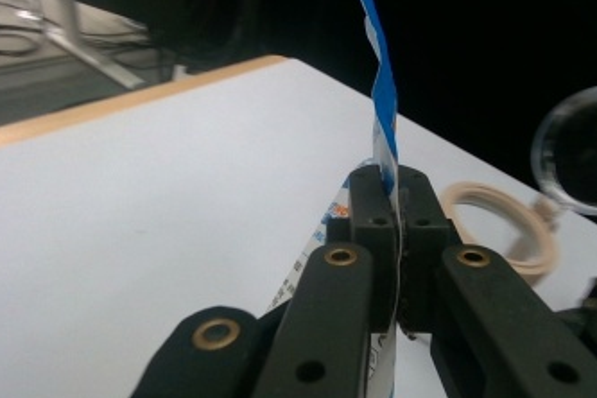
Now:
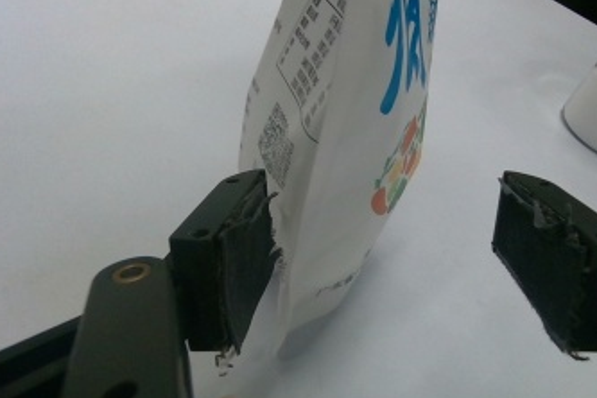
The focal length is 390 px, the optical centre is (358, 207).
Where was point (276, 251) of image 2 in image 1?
out of view
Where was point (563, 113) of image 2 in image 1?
hidden
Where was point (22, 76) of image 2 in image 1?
out of view
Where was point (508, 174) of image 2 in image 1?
on the gripper
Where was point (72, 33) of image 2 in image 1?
out of view
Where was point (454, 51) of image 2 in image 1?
[266, 232]
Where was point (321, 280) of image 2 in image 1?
out of view
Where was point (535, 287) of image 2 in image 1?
on the gripper
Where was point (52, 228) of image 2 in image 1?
out of view
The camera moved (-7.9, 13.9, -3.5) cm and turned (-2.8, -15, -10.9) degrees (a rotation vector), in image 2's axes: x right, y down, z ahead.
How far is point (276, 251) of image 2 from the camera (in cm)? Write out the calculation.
Match in image 1: out of view, so can't triangulate
Depth by eye ≈ 10.4 cm
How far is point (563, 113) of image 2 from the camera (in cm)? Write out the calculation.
Match in image 1: hidden, so can't triangulate
Depth by eye ≈ 31.6 cm
